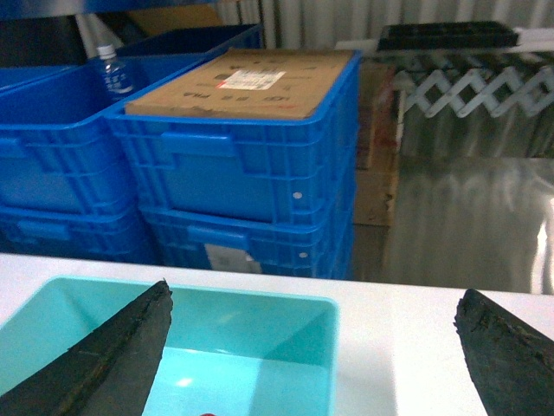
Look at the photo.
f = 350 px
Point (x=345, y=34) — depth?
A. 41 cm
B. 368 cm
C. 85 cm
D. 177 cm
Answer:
D
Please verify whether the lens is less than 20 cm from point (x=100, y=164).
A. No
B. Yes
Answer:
A
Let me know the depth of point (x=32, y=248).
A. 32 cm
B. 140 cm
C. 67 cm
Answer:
C
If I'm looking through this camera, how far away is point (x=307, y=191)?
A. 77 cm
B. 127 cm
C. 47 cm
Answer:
C
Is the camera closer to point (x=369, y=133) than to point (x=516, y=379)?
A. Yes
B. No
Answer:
B
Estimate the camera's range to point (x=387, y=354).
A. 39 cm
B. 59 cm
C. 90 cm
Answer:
A
